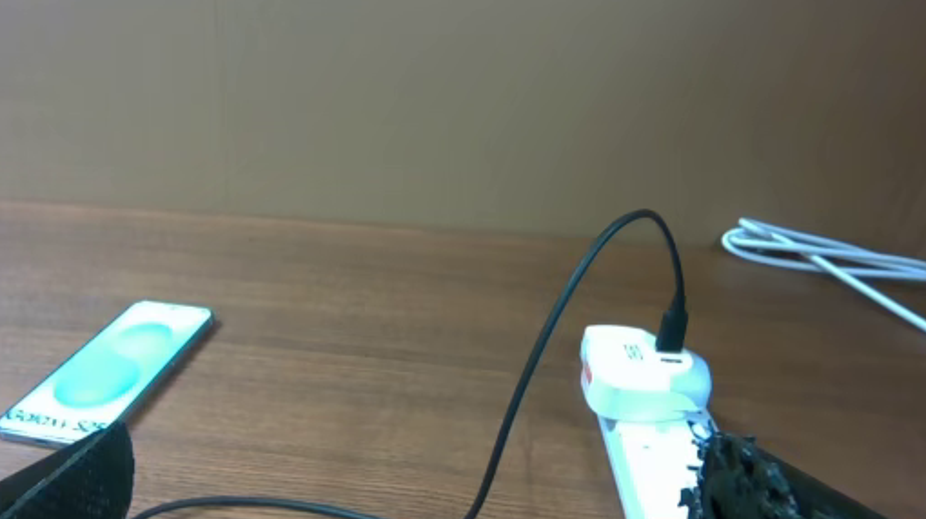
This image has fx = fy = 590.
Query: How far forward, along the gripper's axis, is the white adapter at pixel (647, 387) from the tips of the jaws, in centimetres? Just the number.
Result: 19.5
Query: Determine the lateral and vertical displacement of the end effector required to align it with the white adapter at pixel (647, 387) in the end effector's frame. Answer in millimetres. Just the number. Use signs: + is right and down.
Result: (+128, +139)
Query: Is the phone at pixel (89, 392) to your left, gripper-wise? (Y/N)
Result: Y
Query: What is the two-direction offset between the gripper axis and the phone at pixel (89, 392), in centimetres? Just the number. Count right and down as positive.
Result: (-20.4, +16.3)
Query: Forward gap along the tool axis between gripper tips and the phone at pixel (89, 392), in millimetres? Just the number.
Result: 218
